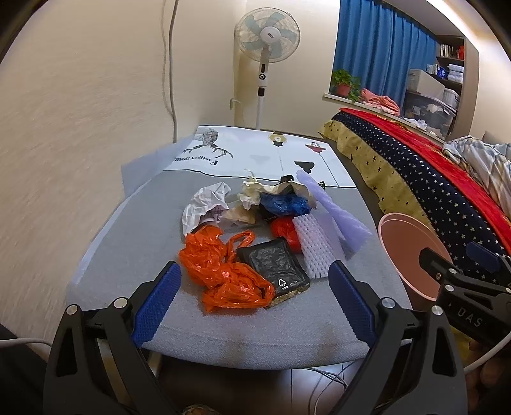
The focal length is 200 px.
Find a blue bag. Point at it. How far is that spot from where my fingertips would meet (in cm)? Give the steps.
Where the fingertips would meet: pixel (255, 259), depth ≈ 13.1 cm
Blue bag: pixel (284, 204), depth ≈ 27.3 cm
Forward = object depth - fingertip depth = 27.3 - 13.1 = 14.2 cm
Right of the fingertips ≈ 4.1 cm
Down from the fingertips ≈ -4.0 cm
Total distance = √(forward² + right² + down²) = √(14.2² + 4.1² + (-4.0)²) = 15.3 cm
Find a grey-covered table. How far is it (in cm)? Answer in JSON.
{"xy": [134, 243], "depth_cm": 24.6}
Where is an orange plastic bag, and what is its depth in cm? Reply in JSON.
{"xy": [220, 271], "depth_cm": 20.6}
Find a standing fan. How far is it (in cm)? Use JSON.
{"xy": [267, 41], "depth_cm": 93.1}
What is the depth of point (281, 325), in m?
0.18
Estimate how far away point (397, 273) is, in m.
0.24
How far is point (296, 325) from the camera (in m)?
0.18
